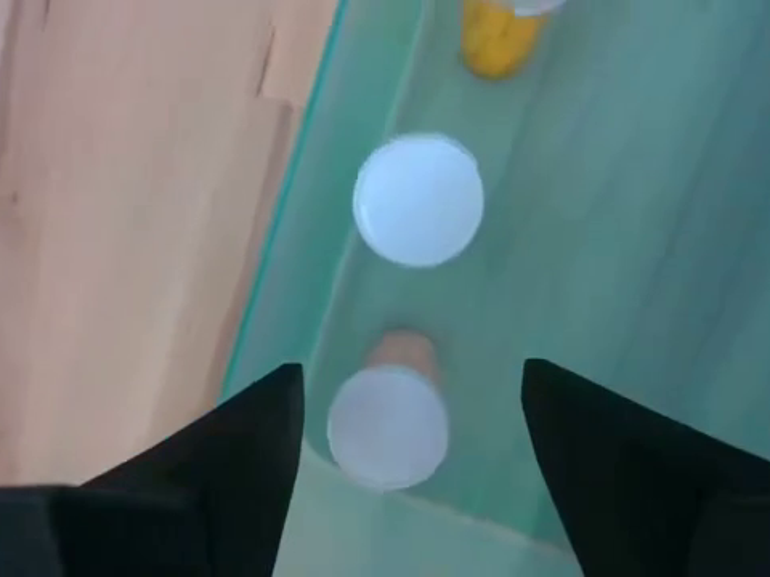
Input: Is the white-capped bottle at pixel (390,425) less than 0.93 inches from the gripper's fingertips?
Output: yes
